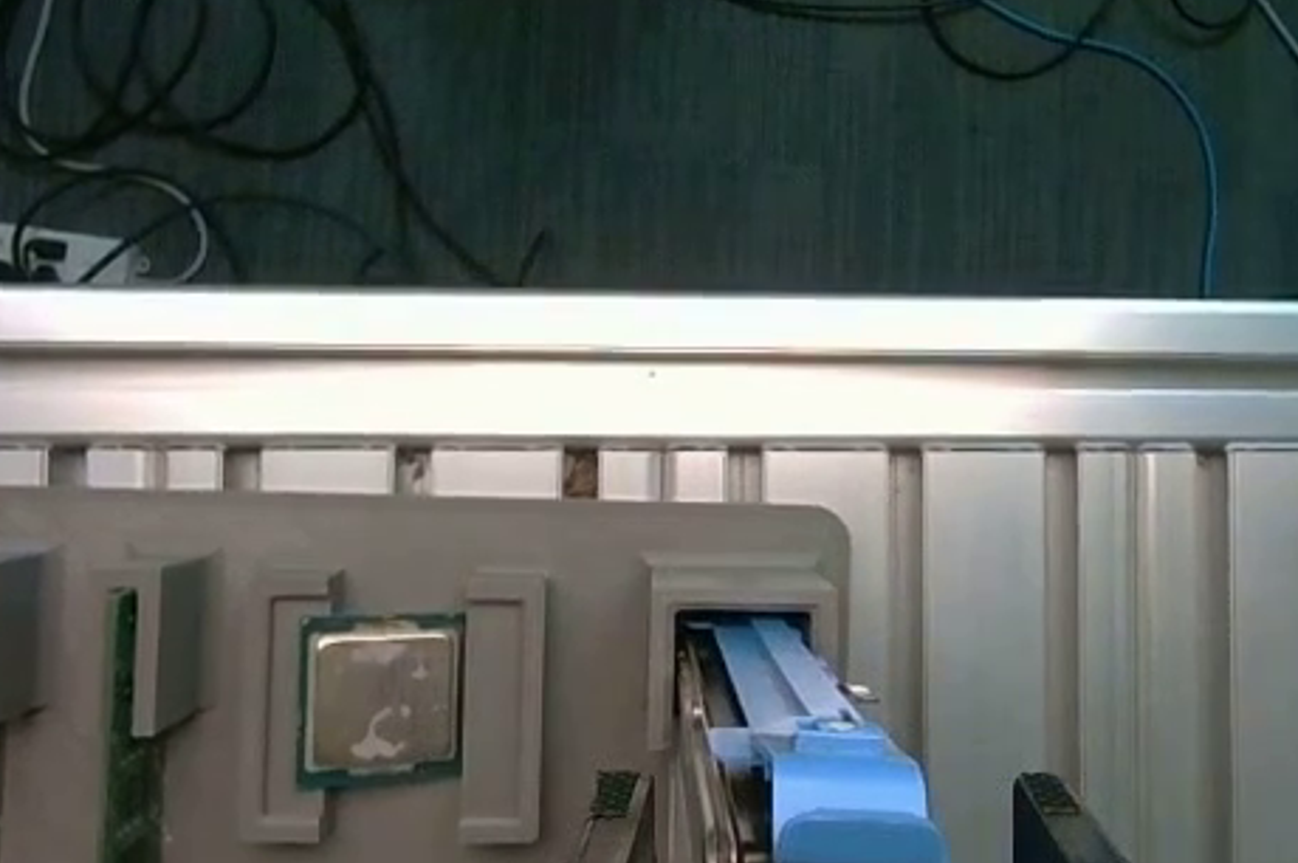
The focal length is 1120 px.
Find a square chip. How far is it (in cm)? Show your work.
Location: (379, 675)
Opposite edges: (379, 619), (379, 782)
Span in pixels = 782 - 619 = 163 px
Physical span ~ 3.7 cm
Depth = focal length * physical span / span in pixels = 1120 * 3.7 / 163 = 25.4 cm
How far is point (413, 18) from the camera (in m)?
1.104
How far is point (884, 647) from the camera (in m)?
0.275
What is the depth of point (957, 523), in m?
0.278
